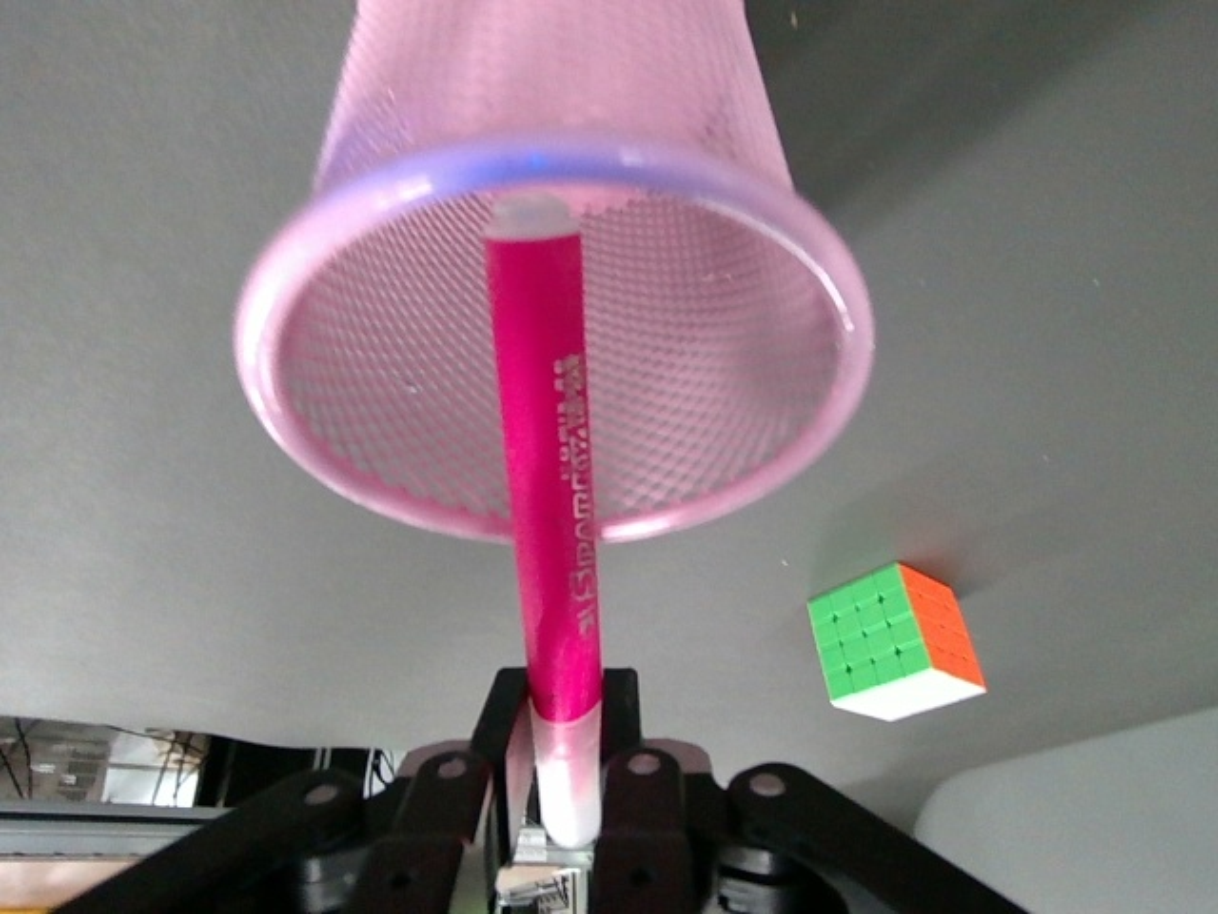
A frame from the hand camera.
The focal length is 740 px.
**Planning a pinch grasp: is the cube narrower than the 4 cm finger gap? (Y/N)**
N

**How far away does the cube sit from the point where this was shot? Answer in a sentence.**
The z-distance from the camera to the cube is 37.2 cm.

